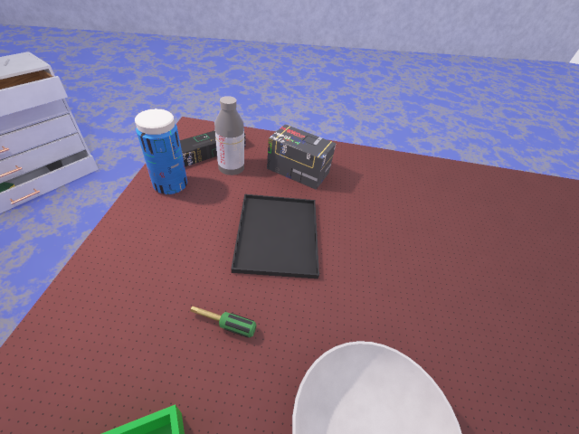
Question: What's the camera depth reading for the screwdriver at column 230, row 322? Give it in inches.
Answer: 15.9

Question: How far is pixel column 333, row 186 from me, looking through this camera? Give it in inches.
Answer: 25.7

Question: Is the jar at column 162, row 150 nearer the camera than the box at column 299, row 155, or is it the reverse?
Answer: jar

